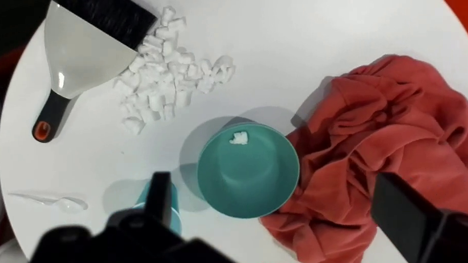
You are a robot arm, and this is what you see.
Prompt: Hey, how wide's the teal bowl @ x=249, y=173 (cm)? Tell me briefly.
Response: From the image, the width of the teal bowl @ x=249, y=173 is estimated at 17.3 cm.

Prompt: Estimate depth: the brush @ x=98, y=24. (in cm) Tell me briefly.
Response: Measured from the camera, the brush @ x=98, y=24 is 57.7 cm away.

